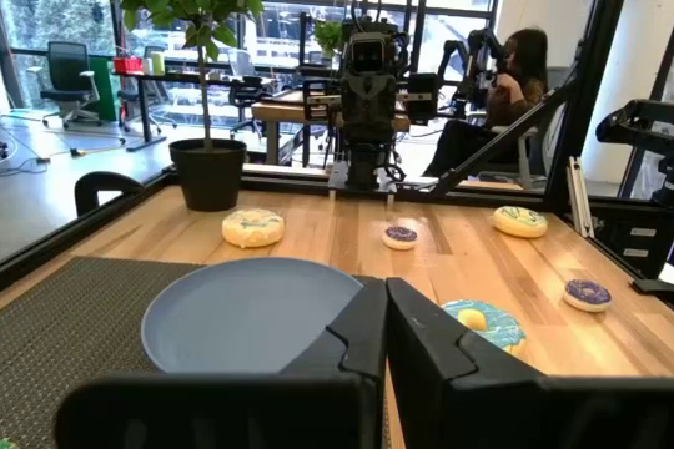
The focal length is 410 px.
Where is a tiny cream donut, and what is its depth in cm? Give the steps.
Pixel: (252, 228)
Opposite edges: (222, 228), (283, 228)
Size in pixels = 283 - 222 = 61 px
Real size: about 8.1 cm
Depth = focal length * real size / size in pixels = 410 * 8.1 / 61 = 54.4 cm
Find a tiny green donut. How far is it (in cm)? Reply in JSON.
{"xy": [504, 334], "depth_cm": 34.6}
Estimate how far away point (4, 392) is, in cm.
28.7
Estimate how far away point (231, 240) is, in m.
0.54
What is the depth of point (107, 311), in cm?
38.1
